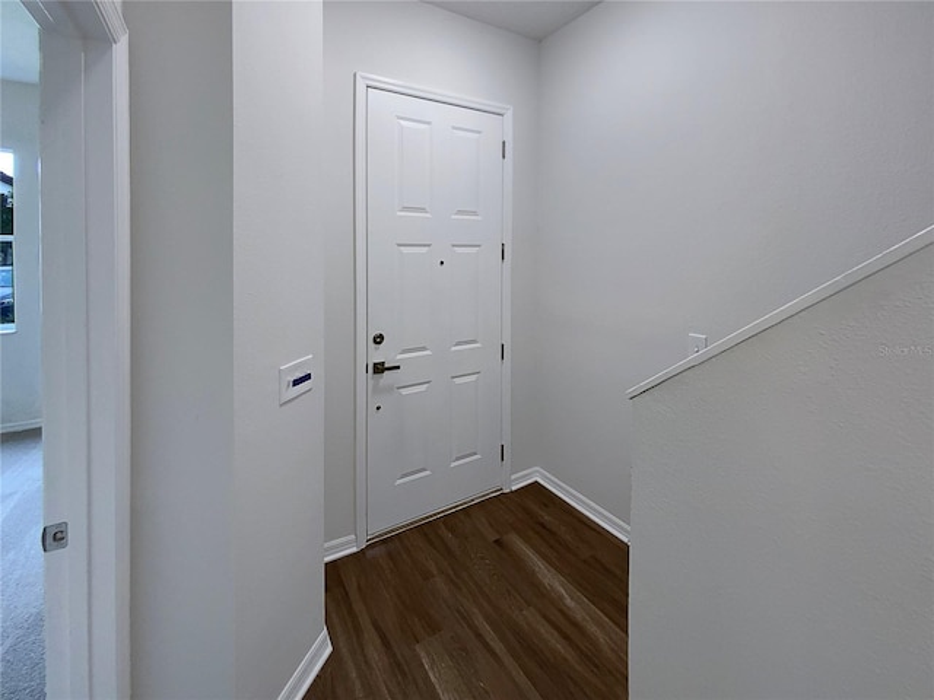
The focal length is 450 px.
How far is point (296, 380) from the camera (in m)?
1.392
